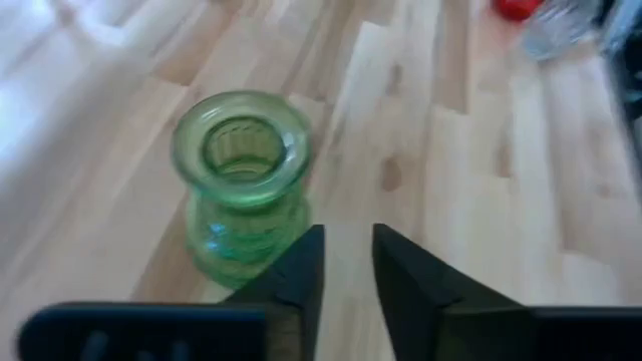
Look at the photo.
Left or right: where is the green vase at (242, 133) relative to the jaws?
Left
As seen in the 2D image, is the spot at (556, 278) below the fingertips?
Yes
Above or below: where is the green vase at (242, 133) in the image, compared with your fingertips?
Above
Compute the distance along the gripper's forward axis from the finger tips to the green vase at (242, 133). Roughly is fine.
About 3 cm
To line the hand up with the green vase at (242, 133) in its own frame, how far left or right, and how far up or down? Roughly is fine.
Left: 4 cm / up: 3 cm
